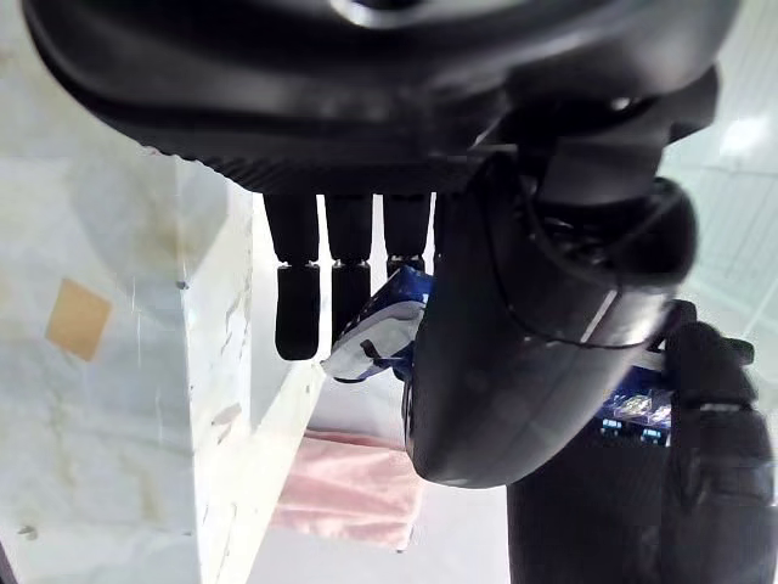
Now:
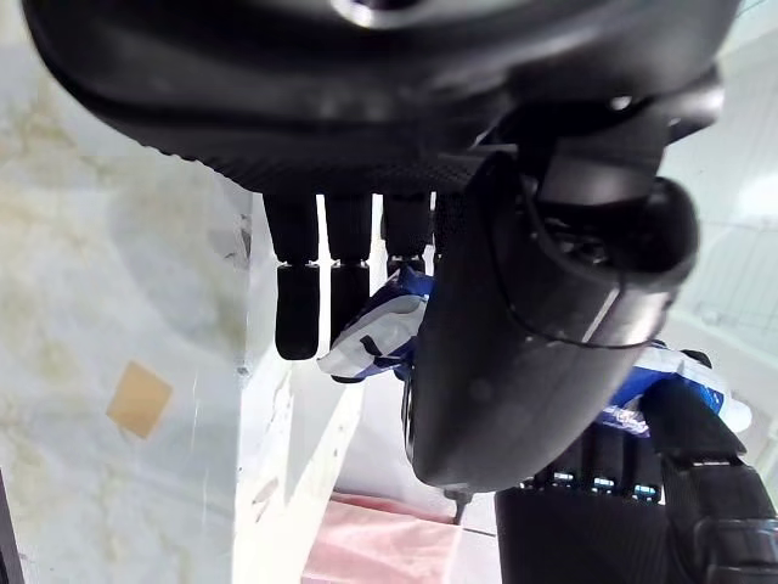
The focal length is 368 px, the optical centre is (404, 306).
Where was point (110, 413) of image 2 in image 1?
[49, 335]
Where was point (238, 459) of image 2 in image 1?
[191, 379]
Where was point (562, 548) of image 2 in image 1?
hidden
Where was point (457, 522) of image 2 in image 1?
hidden
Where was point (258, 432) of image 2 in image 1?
[212, 356]
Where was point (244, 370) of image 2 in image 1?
[185, 284]
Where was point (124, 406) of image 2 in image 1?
[62, 327]
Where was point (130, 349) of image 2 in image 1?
[60, 265]
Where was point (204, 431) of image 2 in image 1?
[151, 351]
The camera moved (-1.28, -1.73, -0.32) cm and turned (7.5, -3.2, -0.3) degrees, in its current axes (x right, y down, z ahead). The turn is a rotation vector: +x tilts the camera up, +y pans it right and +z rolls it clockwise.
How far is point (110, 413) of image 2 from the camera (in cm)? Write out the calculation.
In image 1: (49, 335)
Lens distortion: small
Corrected for the turn = (49, 335) rotated by (-7.5, 3.2, 0.3) degrees = (81, 380)
Shift in y = 380 - 413 = -33 px
Pixels from centre = 380 - 306 = 74 px
Depth = (focal length · move down - pixels from centre · move ahead) / shift = (368 · (-1.73) - 74 · (-0.32)) / (-33) = (-636.64 - (-23.68)) / (-33) = -612.96 / (-33) = 18.6 cm
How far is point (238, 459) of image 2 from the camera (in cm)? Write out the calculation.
In image 1: (191, 379)
Lens distortion: small
Corrected for the turn = (191, 379) rotated by (-7.5, 3.2, 0.3) degrees = (210, 427)
Shift in y = 427 - 459 = -32 px
Pixels from centre = 427 - 306 = 121 px
Depth = (focal length · move down - pixels from centre · move ahead) / shift = (368 · (-1.73) - 121 · (-0.32)) / (-32) = (-636.64 - (-38.72)) / (-32) = -597.92 / (-32) = 18.7 cm
